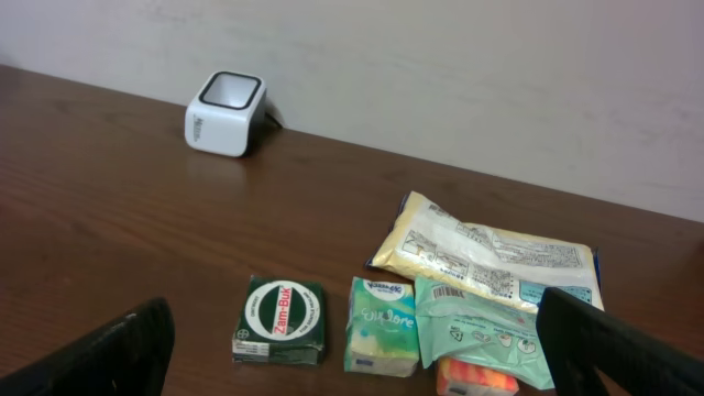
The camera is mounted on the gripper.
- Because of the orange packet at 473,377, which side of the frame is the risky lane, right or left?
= right
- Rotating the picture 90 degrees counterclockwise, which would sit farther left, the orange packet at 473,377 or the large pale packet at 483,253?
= the large pale packet
